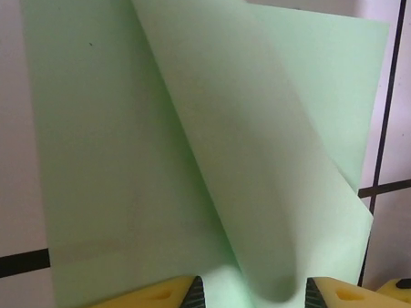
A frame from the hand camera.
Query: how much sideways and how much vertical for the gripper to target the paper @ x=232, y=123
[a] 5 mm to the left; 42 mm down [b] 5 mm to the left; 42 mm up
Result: b
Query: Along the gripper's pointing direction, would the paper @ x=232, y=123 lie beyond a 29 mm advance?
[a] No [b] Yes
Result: a
